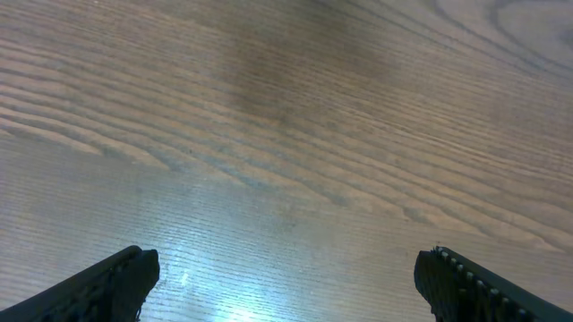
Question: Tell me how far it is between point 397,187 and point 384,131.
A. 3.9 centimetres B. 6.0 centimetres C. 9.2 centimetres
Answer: B

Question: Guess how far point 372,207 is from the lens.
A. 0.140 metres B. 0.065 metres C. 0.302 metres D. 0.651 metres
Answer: C

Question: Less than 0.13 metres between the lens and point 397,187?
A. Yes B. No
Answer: B

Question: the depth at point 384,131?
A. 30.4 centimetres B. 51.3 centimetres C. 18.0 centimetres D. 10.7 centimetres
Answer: A

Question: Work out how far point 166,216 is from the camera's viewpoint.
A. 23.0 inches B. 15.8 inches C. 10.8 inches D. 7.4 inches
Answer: C

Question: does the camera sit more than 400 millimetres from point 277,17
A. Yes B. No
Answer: B

